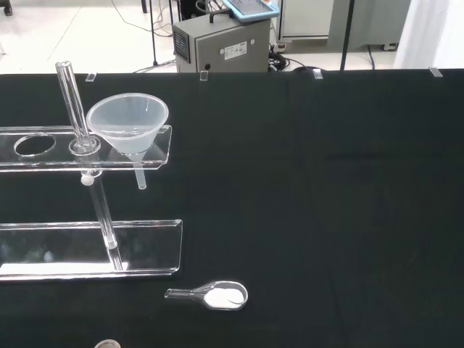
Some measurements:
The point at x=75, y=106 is 238 millimeters above the table.
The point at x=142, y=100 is 226 millimeters above the table.
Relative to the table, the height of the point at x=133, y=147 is 199 millimeters.
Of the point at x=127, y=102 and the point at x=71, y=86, the point at x=127, y=102 is lower.
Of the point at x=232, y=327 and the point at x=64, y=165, the point at x=64, y=165 is higher.
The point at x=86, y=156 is 184 millimeters above the table.
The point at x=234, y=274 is 0 millimeters above the table.
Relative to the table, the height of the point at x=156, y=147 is 188 millimeters.
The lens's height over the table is 495 millimeters.
